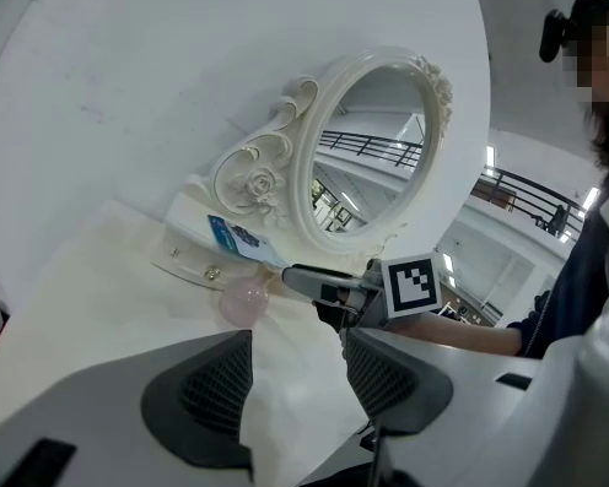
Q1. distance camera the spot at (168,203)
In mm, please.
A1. 327 mm

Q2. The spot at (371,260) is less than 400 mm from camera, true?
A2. yes

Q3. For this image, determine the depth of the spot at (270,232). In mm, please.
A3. 435 mm

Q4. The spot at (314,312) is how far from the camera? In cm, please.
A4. 49.7 cm

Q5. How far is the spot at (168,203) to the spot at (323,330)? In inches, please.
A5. 18.1 in

